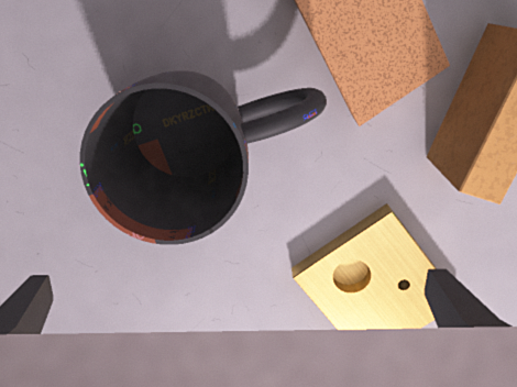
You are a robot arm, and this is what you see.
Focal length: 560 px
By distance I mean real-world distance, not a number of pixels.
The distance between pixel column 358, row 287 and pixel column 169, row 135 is 0.147 metres.
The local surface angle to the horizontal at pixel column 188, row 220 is 87 degrees.
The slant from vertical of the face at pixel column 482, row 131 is 1 degree.
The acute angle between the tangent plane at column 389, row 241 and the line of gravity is 90 degrees.
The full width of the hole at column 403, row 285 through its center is 0.008 metres.
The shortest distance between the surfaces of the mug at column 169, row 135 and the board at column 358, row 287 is 0.076 metres.
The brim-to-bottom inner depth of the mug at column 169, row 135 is 0.075 metres.
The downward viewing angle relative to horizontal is 70 degrees.
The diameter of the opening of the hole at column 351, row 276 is 0.023 metres.
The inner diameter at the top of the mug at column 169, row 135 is 0.071 metres.
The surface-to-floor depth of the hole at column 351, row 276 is 0.010 metres.
